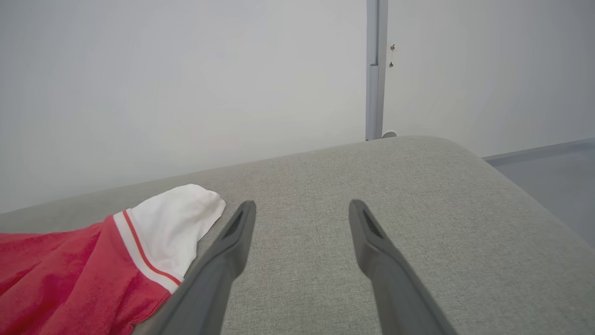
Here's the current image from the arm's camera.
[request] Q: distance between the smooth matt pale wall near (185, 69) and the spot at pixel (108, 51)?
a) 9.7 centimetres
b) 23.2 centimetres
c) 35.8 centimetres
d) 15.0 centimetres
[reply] d)
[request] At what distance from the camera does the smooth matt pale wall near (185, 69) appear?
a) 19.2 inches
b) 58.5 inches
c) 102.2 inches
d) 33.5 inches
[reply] a)
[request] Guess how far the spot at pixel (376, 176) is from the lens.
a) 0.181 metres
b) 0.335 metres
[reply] b)
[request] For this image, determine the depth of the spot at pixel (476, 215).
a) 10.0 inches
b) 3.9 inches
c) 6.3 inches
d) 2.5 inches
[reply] a)
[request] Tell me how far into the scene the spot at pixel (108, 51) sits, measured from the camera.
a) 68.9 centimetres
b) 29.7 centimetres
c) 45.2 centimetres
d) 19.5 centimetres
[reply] c)
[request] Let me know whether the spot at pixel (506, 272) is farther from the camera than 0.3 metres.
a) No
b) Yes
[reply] a)
